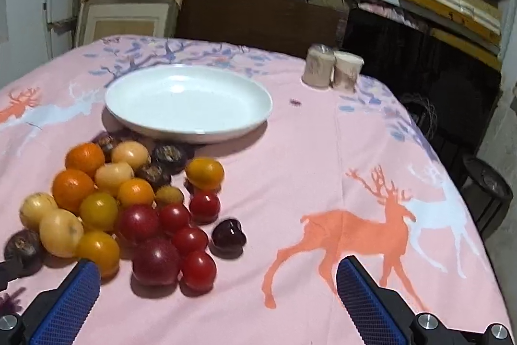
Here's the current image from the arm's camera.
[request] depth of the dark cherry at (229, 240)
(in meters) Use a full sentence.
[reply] Looking through the camera, the dark cherry at (229, 240) is about 0.249 m away.
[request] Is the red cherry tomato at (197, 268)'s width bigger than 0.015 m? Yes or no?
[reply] yes
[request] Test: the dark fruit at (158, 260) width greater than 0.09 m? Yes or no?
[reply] no
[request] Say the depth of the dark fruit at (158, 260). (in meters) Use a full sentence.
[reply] Looking through the camera, the dark fruit at (158, 260) is about 0.210 m away.
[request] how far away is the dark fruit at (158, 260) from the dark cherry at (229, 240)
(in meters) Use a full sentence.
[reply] In the real scene, the dark cherry at (229, 240) and the dark fruit at (158, 260) are separated by 0.068 m, point to point.
